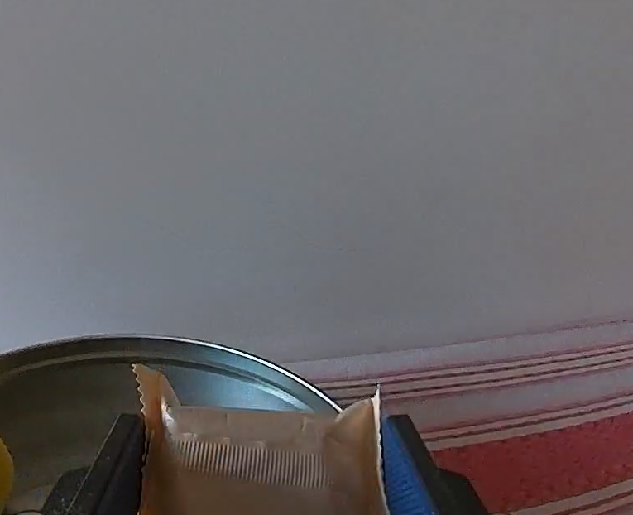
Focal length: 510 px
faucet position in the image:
No faucet in view.
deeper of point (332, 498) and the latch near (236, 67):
No latch in view.
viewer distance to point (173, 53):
12.6 inches.
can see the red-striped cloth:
Y.
